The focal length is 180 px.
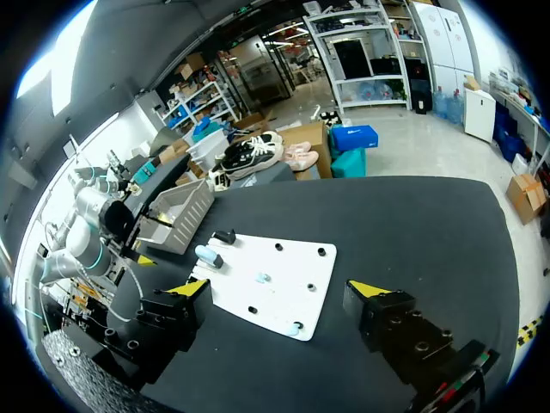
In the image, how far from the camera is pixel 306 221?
0.354 m

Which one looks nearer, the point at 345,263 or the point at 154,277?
the point at 345,263

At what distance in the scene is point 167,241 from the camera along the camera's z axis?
0.398m

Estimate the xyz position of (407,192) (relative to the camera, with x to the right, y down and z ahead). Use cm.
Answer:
(25.7, -4.7, 29.3)

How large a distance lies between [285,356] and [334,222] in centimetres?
24.4

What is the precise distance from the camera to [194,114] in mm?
3391

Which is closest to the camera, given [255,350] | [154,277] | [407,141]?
[255,350]

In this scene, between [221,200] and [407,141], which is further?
[407,141]

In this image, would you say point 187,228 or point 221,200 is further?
point 221,200

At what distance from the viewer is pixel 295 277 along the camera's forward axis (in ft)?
0.907

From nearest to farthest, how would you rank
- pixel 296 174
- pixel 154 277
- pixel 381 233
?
pixel 381 233
pixel 154 277
pixel 296 174

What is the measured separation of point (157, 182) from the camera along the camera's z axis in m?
1.254

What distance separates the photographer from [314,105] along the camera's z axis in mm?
3150

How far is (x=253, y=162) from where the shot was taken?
782 mm

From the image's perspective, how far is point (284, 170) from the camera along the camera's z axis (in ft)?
2.547

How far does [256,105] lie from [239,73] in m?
0.885

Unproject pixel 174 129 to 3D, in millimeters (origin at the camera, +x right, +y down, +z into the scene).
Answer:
(-2836, -2346, 3912)

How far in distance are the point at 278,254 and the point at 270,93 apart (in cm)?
521.5

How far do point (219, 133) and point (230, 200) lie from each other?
61.94 inches

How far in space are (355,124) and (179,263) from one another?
8.405ft

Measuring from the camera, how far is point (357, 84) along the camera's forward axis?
2131 millimetres

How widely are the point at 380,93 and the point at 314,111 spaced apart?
1288mm

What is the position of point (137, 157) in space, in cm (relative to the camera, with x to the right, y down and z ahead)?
(-356.9, -149.7, 339.5)
